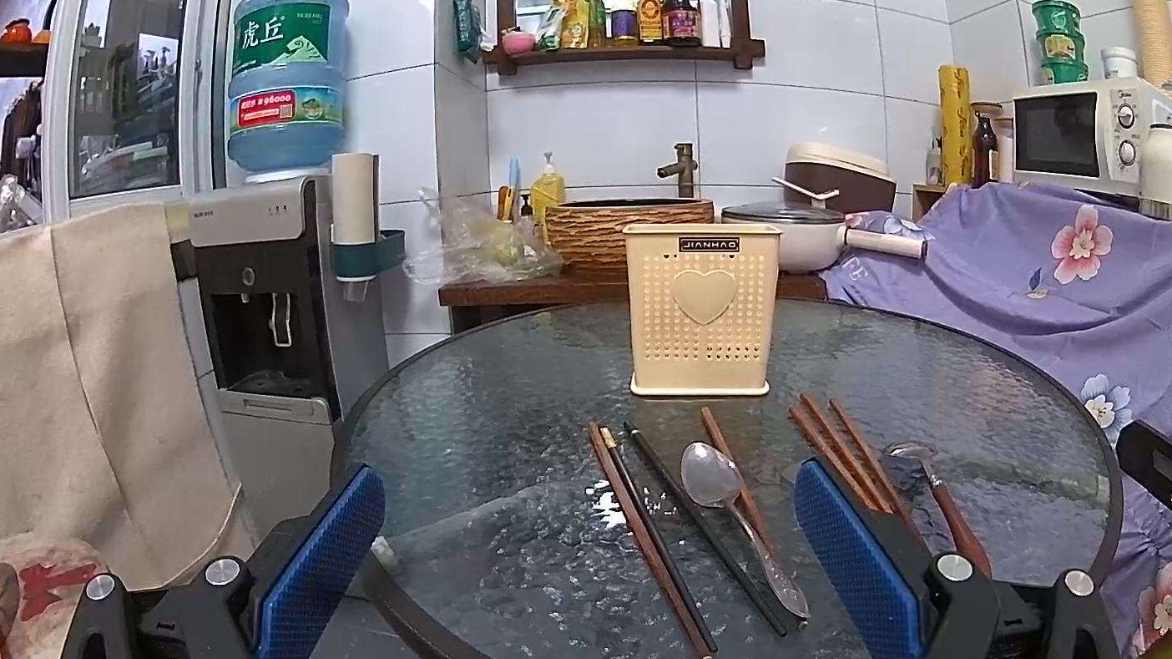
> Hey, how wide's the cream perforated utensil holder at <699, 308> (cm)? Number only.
13.2
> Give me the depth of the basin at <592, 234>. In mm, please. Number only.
1037
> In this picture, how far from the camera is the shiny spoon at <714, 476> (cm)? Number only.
31.6
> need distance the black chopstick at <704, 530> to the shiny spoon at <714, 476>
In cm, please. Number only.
4.1
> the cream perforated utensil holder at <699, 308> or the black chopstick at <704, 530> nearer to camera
black chopstick
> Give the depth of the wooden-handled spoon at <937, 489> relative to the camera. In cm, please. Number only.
26.6
